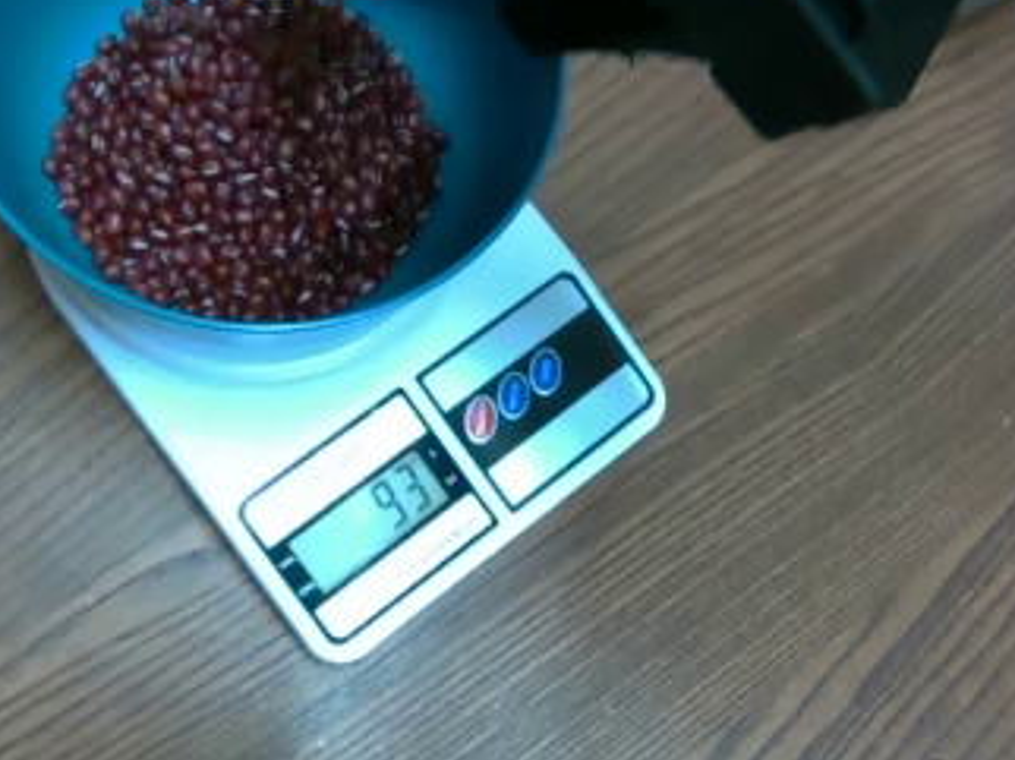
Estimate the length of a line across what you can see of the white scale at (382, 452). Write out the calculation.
Physical size ≈ 14.9 cm
Edges: (181, 471), (538, 211)
Size in pixels = √((538 − 181)² + (471 − 211)²) = 442 px
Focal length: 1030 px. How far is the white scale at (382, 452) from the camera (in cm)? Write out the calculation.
Depth = focal length × physical size ÷ size in pixels = 1030 × 14.9 ÷ 442 = 34.7 cm
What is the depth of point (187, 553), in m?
0.336
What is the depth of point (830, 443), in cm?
37.7
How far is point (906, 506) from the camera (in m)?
0.376
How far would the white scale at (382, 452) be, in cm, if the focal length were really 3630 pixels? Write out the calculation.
Depth = focal length × physical size ÷ size in pixels = 3630 × 14.9 ÷ 442 = 122.4 cm
